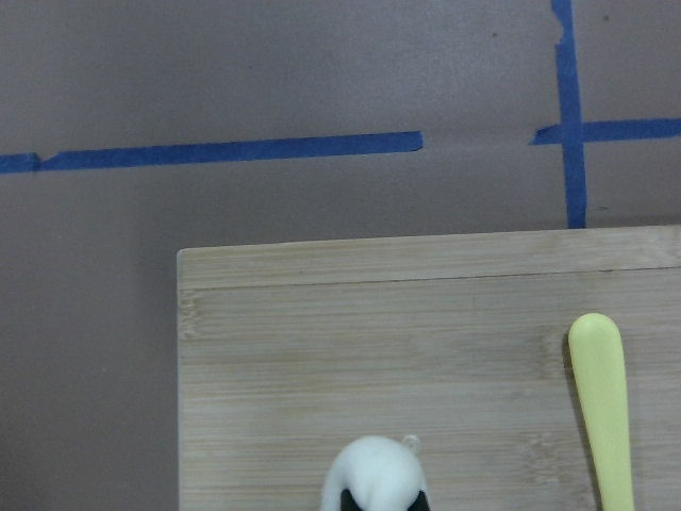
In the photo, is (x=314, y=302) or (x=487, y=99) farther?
(x=487, y=99)

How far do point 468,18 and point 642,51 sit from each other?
0.086 meters

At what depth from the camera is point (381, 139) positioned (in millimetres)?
244

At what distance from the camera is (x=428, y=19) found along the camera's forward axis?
24.8cm

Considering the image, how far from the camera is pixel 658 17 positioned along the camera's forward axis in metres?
0.242

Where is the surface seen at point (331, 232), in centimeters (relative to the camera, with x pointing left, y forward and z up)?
(0.5, 24.1, 1.0)

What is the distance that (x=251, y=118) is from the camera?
24.8 cm

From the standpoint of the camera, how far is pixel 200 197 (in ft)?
0.808

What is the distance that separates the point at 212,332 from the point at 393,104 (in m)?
0.140

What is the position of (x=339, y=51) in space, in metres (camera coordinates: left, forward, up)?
(0.001, 0.249, 0.102)

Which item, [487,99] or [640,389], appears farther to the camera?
[487,99]

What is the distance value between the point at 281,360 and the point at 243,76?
0.143 meters

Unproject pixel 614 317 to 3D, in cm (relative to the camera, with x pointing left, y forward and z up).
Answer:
(-11.9, 21.5, -2.8)

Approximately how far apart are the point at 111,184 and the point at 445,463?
0.208 metres

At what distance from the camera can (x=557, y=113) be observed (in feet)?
0.790

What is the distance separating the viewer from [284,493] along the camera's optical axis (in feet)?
0.712

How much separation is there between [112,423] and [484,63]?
10.03 inches

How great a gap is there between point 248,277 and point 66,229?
0.334 feet

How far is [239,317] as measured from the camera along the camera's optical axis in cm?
22.4

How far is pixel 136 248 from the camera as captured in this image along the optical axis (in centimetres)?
24.6

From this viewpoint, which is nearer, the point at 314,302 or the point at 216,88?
the point at 314,302
